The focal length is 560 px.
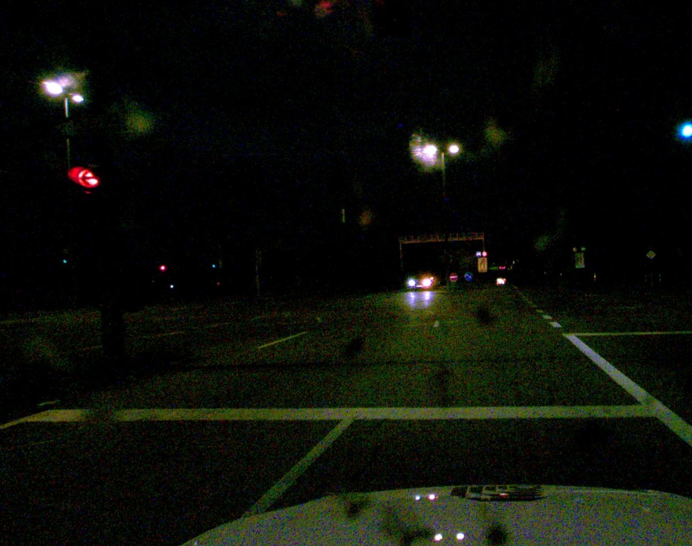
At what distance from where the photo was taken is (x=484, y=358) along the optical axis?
9784 mm

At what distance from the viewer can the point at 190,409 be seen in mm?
7145

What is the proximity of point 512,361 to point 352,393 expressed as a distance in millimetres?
3332

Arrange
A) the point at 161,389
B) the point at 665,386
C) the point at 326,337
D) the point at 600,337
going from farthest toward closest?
1. the point at 326,337
2. the point at 600,337
3. the point at 161,389
4. the point at 665,386

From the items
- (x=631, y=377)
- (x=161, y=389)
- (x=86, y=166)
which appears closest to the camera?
(x=631, y=377)

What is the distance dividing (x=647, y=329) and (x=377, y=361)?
7371mm

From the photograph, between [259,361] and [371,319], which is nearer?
[259,361]

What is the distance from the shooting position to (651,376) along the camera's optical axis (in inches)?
285

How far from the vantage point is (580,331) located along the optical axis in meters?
13.1

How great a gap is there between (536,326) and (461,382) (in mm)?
7885

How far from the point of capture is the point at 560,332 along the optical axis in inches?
522

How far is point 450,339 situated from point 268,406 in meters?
6.56

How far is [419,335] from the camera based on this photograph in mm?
14077

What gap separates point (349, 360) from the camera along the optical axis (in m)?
10.6

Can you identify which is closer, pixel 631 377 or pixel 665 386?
pixel 665 386

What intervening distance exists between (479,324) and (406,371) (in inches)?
326

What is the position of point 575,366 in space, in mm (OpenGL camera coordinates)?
(3615, -1492, -8425)

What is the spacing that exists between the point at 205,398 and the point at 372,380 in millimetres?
2161

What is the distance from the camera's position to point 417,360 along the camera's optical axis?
32.4 feet

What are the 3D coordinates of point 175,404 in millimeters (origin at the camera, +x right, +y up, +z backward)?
(-1991, -1586, -7548)

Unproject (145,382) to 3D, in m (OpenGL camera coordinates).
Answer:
(-2.86, -1.61, -9.32)

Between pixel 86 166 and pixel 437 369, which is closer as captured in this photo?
pixel 437 369

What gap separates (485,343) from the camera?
11691mm
